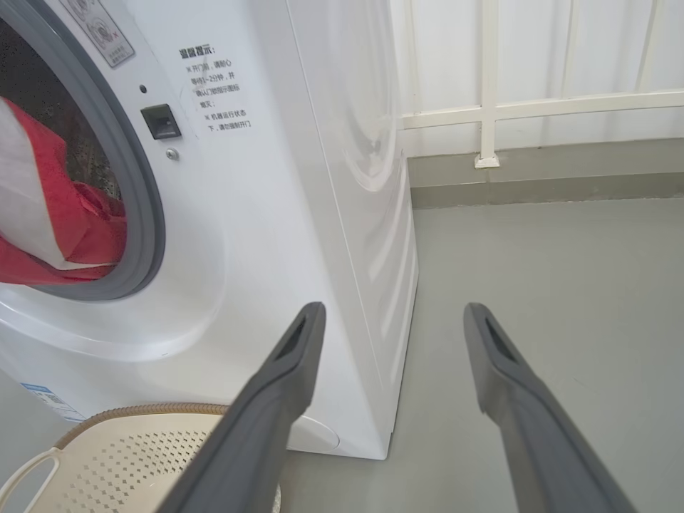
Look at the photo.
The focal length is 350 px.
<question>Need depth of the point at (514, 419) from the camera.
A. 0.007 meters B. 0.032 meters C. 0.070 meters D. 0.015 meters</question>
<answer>C</answer>
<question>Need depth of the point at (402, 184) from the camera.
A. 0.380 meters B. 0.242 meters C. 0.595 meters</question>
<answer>C</answer>
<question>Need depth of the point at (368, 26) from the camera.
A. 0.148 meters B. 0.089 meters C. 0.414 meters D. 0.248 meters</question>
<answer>C</answer>
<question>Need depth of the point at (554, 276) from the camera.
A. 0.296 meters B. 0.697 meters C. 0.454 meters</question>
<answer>B</answer>
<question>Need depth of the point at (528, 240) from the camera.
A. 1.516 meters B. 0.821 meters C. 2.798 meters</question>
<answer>B</answer>
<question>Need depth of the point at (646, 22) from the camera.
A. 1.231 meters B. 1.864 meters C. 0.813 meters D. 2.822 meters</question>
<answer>C</answer>
